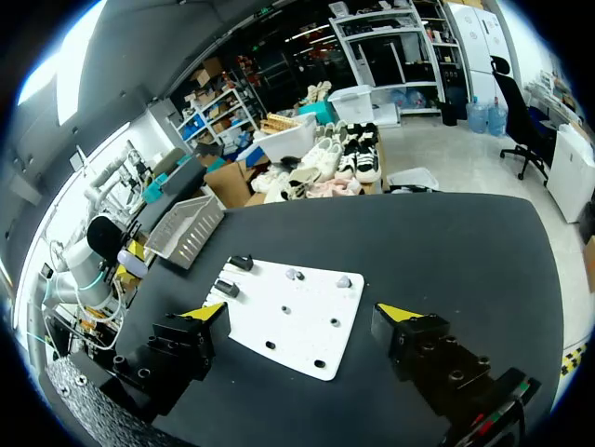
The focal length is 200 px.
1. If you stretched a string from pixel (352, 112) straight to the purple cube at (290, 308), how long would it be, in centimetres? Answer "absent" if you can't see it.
absent
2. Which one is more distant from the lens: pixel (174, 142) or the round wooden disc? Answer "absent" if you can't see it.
absent
